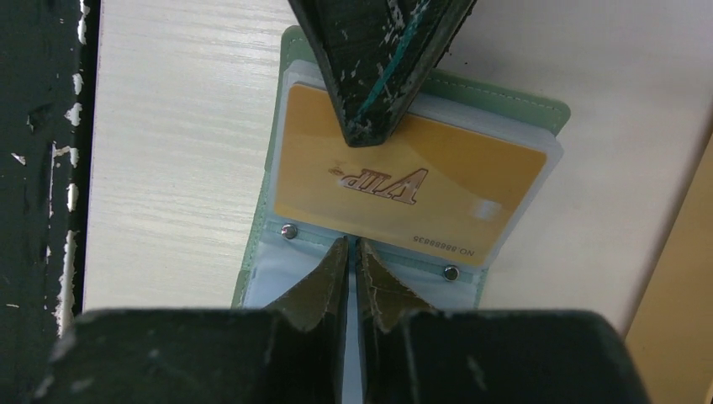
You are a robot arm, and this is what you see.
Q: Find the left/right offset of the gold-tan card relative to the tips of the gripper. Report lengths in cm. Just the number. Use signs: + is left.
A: -2.6
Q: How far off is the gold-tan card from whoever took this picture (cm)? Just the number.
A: 13.0
